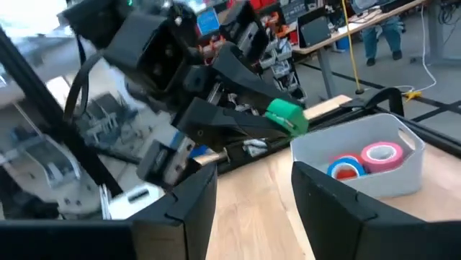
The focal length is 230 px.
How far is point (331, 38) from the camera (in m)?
1.99
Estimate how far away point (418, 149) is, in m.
0.34
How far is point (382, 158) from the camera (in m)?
0.39
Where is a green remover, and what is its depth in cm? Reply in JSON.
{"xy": [288, 115], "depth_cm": 15.4}
